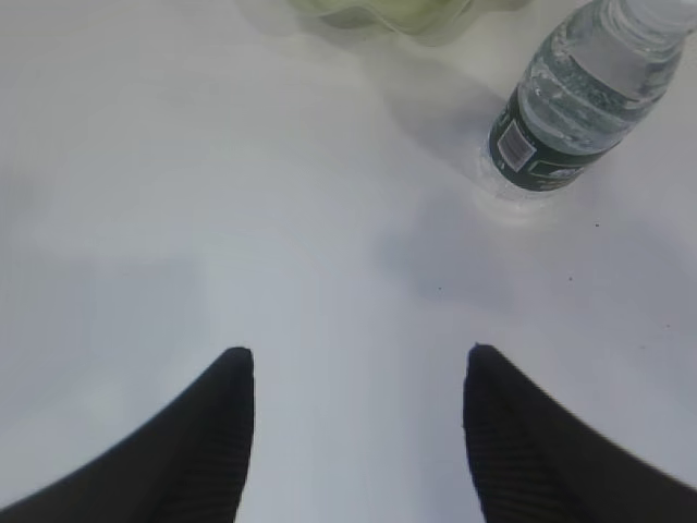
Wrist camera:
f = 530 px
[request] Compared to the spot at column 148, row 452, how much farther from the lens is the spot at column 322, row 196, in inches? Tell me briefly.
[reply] It's 10.6 inches farther away.
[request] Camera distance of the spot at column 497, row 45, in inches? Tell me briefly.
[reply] Roughly 15.0 inches from the viewpoint.
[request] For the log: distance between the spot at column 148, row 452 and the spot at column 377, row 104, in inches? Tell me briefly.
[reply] roughly 12.5 inches
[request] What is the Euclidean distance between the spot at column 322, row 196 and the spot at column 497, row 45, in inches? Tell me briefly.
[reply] That's roughly 6.6 inches.
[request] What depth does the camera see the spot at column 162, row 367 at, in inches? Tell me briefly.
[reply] The depth is 12.5 inches.
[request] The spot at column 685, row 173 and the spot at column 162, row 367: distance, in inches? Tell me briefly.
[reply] It's about 14.0 inches.
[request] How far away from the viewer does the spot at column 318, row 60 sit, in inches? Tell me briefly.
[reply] 14.7 inches, roughly.
